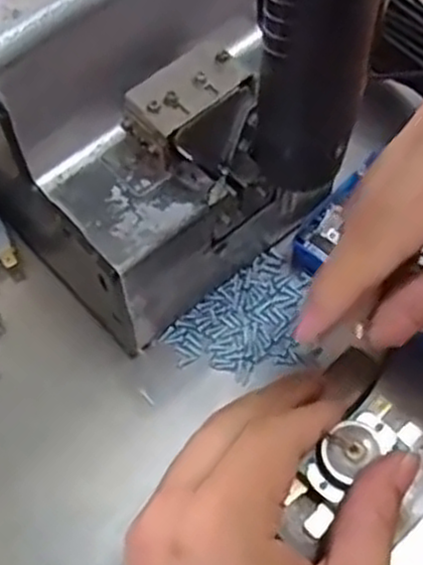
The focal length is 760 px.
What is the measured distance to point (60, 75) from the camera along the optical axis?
0.887 ft

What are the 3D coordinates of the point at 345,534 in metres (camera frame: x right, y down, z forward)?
(0.045, 0.085, 0.261)

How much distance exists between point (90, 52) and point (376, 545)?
0.199 metres

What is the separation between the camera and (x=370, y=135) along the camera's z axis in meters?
0.421

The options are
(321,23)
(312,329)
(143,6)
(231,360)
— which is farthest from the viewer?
(231,360)

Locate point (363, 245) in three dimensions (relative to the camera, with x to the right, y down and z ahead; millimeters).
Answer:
(47, -12, 243)

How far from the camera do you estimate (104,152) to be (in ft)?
0.985

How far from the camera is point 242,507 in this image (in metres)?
0.241

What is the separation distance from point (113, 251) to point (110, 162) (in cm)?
4.0

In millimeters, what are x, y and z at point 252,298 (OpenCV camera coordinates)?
(19, 7, 357)

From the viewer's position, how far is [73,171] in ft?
0.974

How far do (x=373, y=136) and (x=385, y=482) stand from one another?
0.701 ft

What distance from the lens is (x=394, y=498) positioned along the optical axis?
0.270 meters

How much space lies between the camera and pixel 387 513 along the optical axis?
26.6 cm

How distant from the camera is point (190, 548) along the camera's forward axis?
0.232m

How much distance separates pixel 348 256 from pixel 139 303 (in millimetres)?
98

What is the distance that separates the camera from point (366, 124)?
42.1 centimetres

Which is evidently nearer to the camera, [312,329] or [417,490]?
[312,329]

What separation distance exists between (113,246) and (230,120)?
2.68 inches

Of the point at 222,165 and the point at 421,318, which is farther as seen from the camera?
the point at 222,165

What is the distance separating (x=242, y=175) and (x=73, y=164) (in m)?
0.067

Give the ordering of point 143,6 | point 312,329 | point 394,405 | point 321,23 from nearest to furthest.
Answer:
point 321,23
point 312,329
point 143,6
point 394,405

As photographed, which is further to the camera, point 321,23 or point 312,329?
point 312,329
